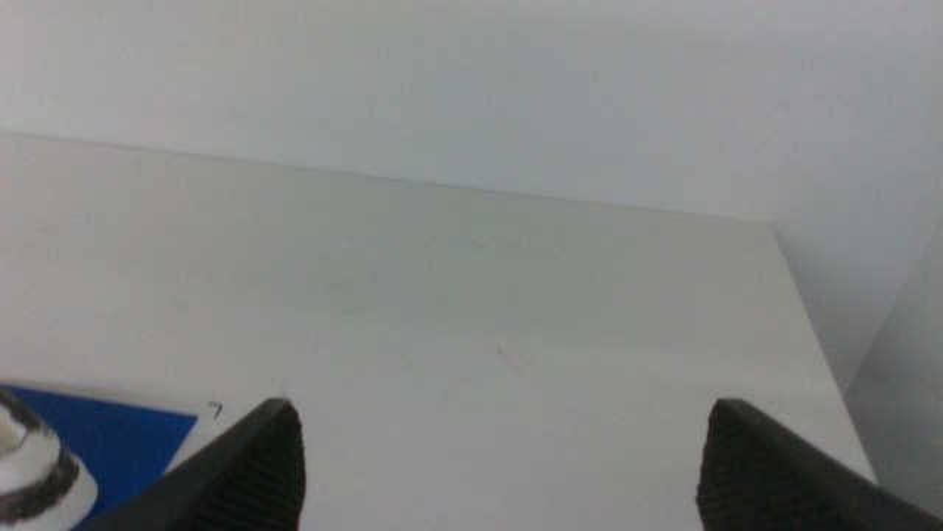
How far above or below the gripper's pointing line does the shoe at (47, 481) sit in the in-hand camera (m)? down by 0.12 meters
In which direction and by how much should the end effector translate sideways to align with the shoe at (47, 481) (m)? left by 0.20 meters
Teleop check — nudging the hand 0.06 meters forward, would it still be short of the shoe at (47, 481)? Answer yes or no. yes
